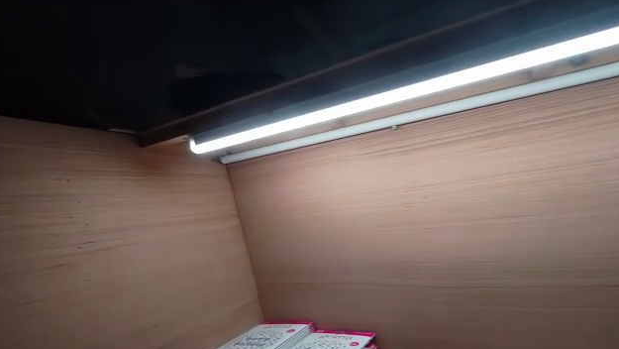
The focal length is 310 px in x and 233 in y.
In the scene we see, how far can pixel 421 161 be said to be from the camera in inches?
19.85

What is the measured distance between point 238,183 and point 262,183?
6.7cm

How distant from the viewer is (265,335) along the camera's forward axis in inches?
22.02

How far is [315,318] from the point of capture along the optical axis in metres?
0.603

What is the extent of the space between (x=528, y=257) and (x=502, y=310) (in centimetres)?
12.6

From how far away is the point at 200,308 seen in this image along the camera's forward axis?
1.830ft

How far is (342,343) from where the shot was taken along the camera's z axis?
50.1 centimetres

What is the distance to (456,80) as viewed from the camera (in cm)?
35.5

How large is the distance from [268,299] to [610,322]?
625mm

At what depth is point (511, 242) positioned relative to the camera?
0.404 meters

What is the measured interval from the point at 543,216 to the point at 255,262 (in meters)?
0.567

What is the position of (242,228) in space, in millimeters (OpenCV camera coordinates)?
(-154, 167, 717)

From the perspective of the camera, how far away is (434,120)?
0.516m

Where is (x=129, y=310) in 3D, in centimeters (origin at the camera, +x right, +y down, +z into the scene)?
(-28.6, 28.3, 46.8)

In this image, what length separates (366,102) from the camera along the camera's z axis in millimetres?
413

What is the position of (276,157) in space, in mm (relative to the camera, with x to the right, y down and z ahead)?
(-63, -38, 664)

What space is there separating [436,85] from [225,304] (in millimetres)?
623
